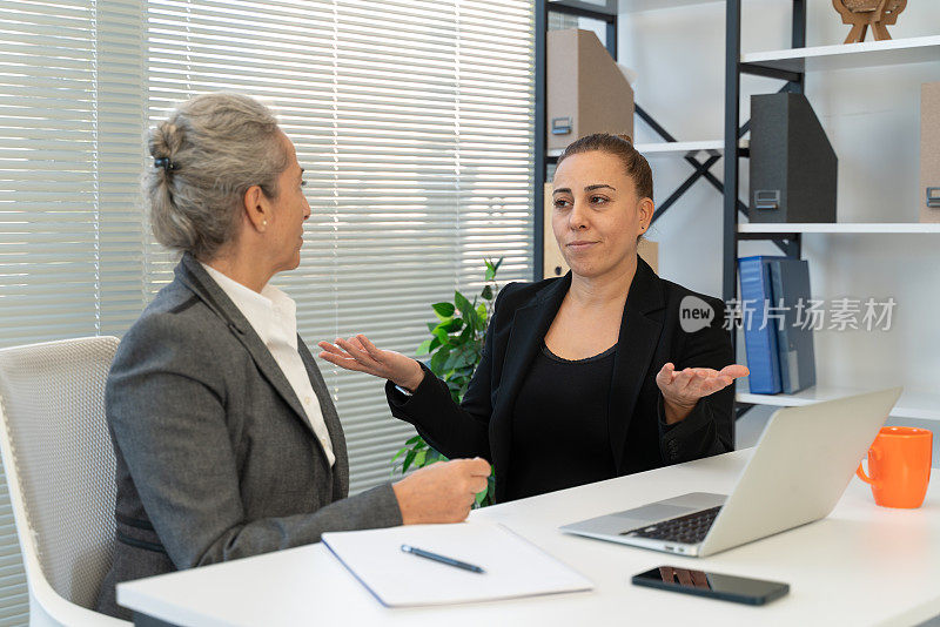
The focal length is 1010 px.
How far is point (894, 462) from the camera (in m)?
1.50
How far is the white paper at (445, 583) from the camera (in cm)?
110.4
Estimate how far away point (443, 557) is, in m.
1.12
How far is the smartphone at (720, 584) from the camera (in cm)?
106.6
